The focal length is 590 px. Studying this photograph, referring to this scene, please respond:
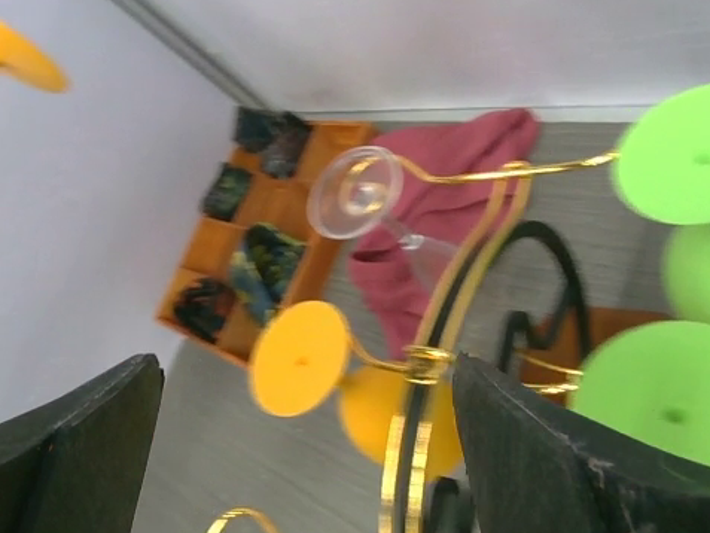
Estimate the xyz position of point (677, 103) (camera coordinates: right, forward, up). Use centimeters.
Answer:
(15.3, 29.1, 7.7)

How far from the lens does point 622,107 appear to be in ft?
1.986

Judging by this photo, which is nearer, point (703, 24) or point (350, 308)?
point (703, 24)

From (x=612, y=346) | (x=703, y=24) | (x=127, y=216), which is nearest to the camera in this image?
(x=612, y=346)

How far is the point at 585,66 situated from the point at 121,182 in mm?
614

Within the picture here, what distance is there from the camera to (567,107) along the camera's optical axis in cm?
64.2

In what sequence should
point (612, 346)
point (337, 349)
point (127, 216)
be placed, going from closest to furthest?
point (612, 346)
point (337, 349)
point (127, 216)

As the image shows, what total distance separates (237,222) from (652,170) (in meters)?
0.635

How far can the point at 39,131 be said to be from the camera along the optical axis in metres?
0.739

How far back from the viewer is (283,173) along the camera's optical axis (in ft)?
2.570

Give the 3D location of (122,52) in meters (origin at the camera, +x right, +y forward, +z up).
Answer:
(-0.323, 0.802, 0.296)

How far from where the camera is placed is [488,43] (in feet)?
2.010

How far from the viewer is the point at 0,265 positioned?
0.728m

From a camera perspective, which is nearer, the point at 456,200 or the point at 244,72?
the point at 456,200

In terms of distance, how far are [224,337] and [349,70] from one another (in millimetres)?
381

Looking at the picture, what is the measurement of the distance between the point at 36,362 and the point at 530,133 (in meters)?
0.702

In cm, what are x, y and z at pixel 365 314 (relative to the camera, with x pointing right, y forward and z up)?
(1.1, 69.0, -5.7)

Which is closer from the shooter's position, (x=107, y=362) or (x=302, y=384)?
(x=302, y=384)

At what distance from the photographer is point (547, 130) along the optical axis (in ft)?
2.122

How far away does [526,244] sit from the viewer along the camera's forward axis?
0.605 meters

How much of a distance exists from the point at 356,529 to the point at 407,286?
0.844 ft

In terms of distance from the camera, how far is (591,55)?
0.571 meters

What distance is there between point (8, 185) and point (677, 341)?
0.758m
